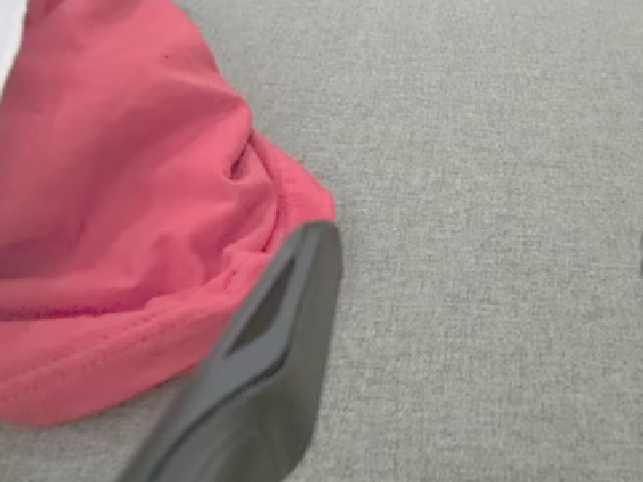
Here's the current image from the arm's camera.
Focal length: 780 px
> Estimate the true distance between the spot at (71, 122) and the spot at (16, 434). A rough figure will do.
roughly 0.08 m
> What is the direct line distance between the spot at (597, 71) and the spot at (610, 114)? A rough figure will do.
Around 0.04 m.
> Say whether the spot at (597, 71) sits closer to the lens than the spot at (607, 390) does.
No
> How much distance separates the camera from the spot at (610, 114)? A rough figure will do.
Roughly 0.29 m.
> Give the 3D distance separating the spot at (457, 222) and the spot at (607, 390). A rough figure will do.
About 0.08 m, straight-line.
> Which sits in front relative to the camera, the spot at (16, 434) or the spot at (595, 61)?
The spot at (16, 434) is nearer.
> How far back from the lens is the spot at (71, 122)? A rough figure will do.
Estimated at 0.23 m.
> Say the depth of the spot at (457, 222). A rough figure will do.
0.25 m from the camera.
